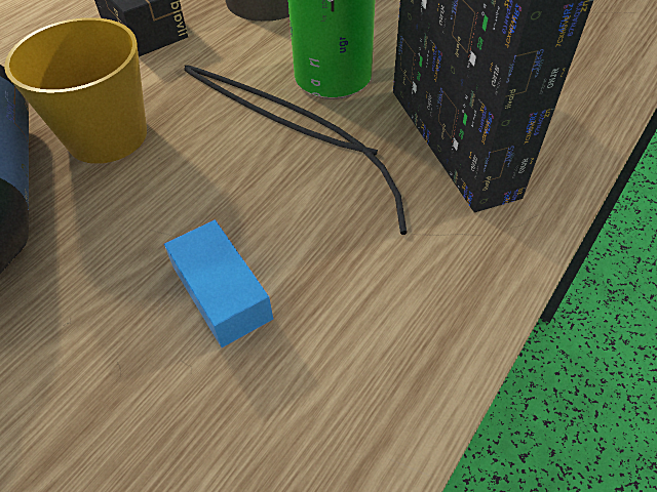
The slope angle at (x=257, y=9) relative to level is 85 deg.
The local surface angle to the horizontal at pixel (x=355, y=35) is 90 deg.
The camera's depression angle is 52 deg.
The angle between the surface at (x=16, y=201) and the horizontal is 79 deg.
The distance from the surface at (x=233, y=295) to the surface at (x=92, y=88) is 0.17 m.
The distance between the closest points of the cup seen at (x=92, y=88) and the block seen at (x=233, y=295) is 0.11 m.
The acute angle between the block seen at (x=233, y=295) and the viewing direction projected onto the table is 31 deg.
